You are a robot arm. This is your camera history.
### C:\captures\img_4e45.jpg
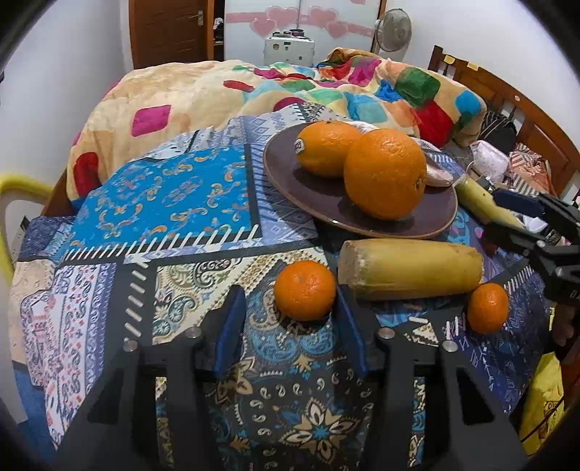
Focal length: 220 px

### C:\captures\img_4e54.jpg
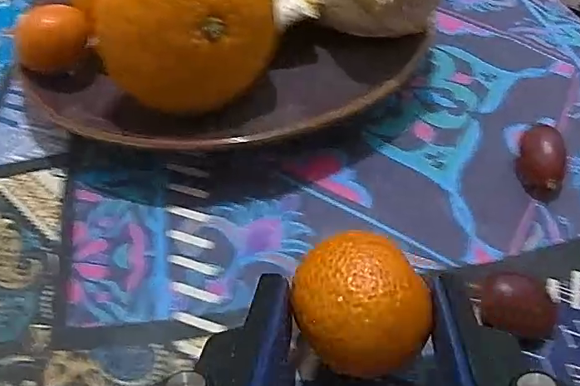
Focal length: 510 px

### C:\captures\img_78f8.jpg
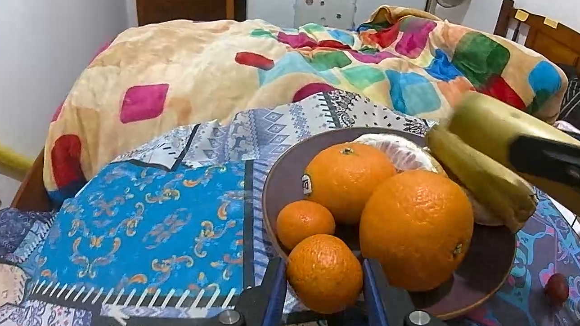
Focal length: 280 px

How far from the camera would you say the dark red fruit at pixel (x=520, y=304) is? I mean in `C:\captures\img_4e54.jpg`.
5.6 in.

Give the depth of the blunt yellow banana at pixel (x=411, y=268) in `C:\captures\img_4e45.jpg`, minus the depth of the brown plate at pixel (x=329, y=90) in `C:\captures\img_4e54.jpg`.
-3.5 in.

